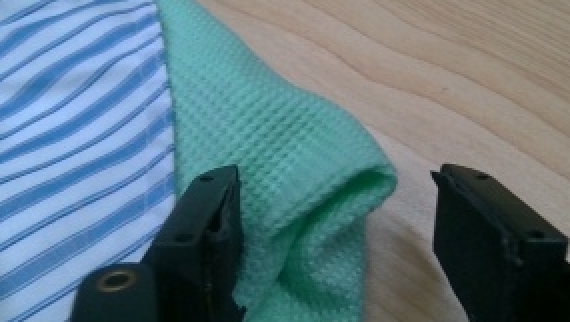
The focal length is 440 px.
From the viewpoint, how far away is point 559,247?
6.4 cm

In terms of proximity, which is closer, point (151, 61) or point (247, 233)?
point (247, 233)

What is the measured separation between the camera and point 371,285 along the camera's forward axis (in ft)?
0.363

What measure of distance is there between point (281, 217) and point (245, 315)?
20 millimetres

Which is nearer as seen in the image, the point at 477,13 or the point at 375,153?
the point at 375,153

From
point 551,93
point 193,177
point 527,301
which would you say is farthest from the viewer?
point 551,93

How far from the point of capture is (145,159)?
10.6 cm

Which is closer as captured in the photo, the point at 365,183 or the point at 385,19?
the point at 365,183

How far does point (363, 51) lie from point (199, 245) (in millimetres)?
101

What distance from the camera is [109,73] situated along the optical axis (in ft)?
0.383

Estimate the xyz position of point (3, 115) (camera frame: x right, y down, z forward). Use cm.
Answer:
(-7.4, -1.2, 11.7)

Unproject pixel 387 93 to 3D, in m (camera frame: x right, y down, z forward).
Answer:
(0.032, -0.021, 0.137)

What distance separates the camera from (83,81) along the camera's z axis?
0.385 ft

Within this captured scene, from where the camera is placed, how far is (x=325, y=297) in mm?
87

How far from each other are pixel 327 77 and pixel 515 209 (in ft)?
0.264

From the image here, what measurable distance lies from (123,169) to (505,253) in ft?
0.277

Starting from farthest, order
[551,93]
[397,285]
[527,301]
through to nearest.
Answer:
[551,93], [397,285], [527,301]

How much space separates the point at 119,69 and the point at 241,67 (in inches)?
1.27

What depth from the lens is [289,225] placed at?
0.271 ft

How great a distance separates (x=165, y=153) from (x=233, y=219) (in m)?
0.033

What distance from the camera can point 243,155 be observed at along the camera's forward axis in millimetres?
89

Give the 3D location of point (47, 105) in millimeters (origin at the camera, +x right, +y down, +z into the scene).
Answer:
(-63, -15, 117)

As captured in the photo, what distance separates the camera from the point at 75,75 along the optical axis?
118 millimetres
